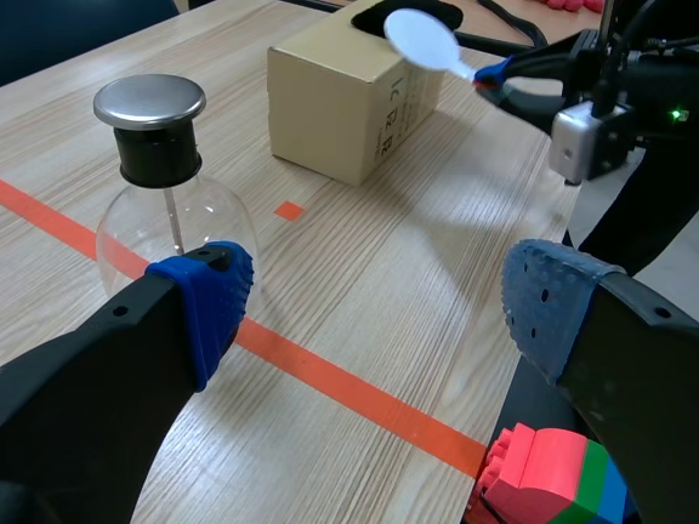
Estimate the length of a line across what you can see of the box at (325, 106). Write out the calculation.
Actual size ≈ 14.2 cm
Opposite edges: (271, 149), (395, 53)
Size in pixels = √((395 − 271)² + (149 − 53)²) = 157 px
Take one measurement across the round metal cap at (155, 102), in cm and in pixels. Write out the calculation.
Actual size ≈ 4.8 cm
Opposite edges: (94, 102), (205, 102)
Size in pixels = 205 − 94 = 111 px
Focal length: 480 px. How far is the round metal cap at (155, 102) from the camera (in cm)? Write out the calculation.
Distance from the camera = focal length × actual size ÷ size in pixels = 480 × 4.8 ÷ 111 = 20.8 cm
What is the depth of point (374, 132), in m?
0.400
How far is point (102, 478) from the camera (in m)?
0.080
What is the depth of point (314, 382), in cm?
28.7
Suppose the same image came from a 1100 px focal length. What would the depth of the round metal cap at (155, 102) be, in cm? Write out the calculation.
Distance from the camera = focal length × actual size ÷ size in pixels = 1100 × 4.8 ÷ 111 = 47.6 cm
